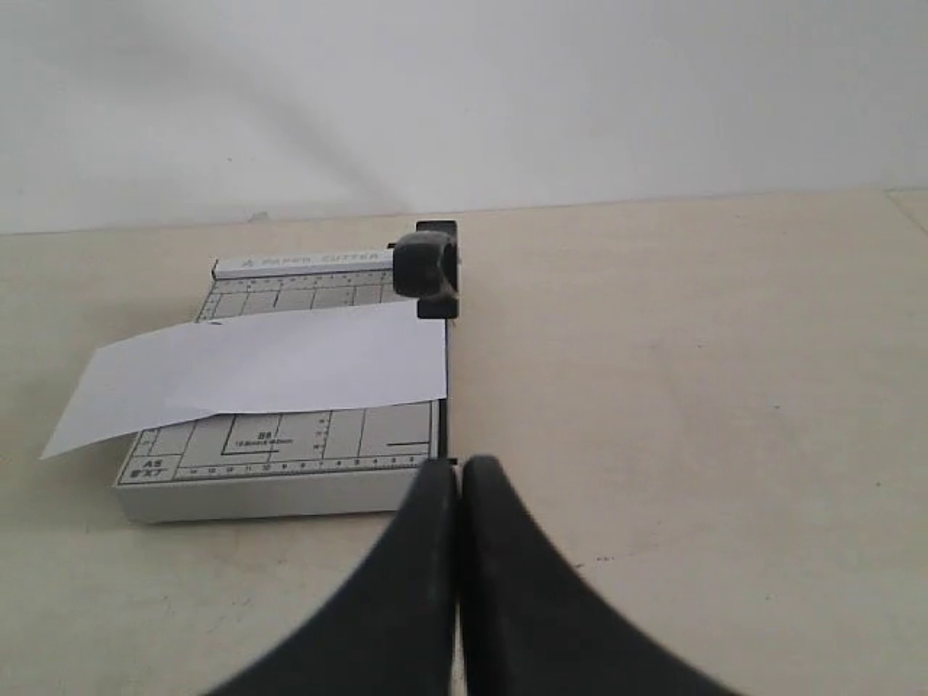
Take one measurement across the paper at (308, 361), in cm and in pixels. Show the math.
Physical size ≈ 24.7 cm
Edges: (73, 396), (445, 341)
Apparent size = √((445 - 73)² + (396 - 341)²) = 376 px
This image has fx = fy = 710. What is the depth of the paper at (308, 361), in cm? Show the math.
Depth = focal length × physical size / apparent size = 710 × 24.7 / 376 = 46.6 cm
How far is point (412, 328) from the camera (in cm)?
48.9
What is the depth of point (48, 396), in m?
0.520
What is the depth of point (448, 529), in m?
0.093
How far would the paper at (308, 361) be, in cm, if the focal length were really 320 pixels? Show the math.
Depth = focal length × physical size / apparent size = 320 × 24.7 / 376 = 21.0 cm
